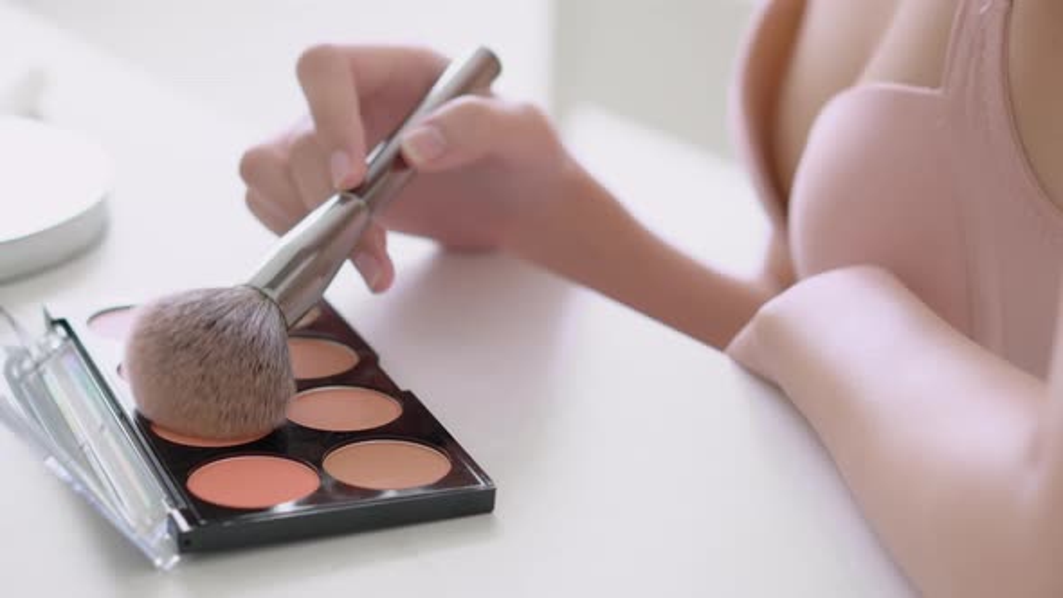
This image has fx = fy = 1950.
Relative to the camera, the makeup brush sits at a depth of 57 cm.
